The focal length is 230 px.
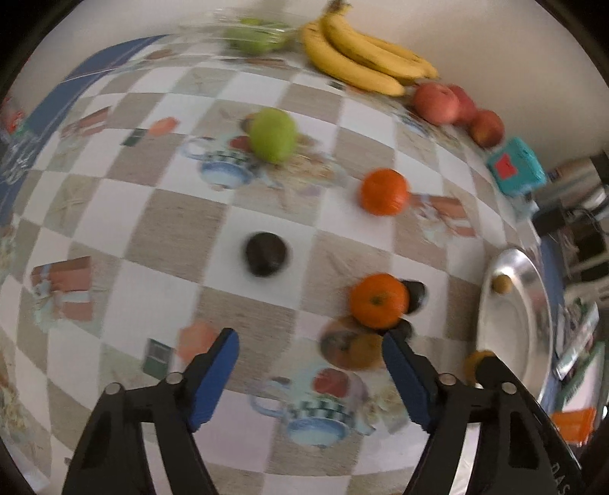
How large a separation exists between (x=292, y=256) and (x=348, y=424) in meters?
0.128

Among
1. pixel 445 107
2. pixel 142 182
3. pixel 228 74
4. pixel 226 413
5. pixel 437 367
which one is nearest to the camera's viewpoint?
pixel 226 413

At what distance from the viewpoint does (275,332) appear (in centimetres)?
14.5

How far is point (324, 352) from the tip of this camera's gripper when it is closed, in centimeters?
3.0

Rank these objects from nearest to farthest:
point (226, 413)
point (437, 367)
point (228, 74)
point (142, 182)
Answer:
point (226, 413) → point (142, 182) → point (437, 367) → point (228, 74)

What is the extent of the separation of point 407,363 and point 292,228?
0.121 metres

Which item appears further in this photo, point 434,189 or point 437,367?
point 434,189

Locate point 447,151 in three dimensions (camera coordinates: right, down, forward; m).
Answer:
(0.189, -0.159, 0.250)

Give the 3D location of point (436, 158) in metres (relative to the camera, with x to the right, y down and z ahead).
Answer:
(0.159, -0.136, 0.236)

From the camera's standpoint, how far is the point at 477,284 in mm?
203

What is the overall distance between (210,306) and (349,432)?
5.17 inches

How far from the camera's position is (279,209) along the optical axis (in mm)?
169

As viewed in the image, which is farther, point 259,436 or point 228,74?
point 228,74

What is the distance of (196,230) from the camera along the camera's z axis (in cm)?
15.0

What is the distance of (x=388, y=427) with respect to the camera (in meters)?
0.144

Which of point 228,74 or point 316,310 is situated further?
point 228,74

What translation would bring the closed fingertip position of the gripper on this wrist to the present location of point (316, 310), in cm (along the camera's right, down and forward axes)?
(0.6, -0.6, 2.5)

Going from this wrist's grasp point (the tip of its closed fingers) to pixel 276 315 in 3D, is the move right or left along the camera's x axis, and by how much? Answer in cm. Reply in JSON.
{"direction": "left", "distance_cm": 2.1}

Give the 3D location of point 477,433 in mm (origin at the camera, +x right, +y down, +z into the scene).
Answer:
(189, 185, 159)

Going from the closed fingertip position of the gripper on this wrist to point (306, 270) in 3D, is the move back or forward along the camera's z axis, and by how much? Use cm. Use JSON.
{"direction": "forward", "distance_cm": 3.1}

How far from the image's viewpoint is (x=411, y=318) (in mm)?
172

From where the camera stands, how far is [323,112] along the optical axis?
8.17 inches

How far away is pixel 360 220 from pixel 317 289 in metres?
0.068

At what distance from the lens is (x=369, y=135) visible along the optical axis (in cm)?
21.4

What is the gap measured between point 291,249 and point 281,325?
0.171ft

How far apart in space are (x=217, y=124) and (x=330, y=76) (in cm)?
18.5

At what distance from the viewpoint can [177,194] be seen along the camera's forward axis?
0.499 ft
